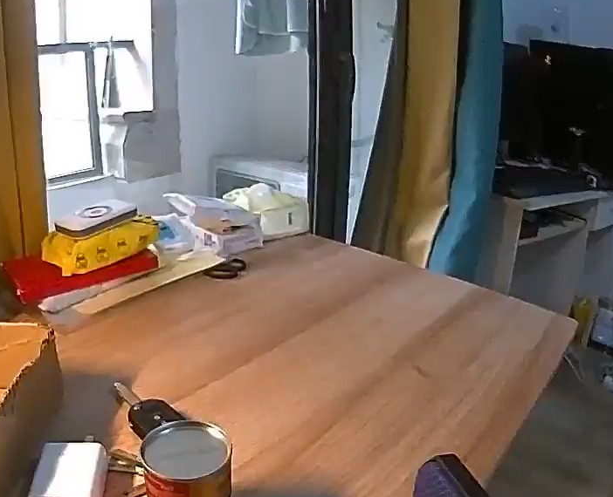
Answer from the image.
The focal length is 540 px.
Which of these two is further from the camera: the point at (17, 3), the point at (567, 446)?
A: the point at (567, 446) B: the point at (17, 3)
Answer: A: the point at (567, 446)
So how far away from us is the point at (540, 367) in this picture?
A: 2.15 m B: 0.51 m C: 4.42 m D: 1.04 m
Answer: B: 0.51 m
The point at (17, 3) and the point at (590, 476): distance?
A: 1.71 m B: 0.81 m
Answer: A: 1.71 m
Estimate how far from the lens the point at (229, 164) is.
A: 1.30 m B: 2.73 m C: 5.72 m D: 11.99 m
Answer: B: 2.73 m
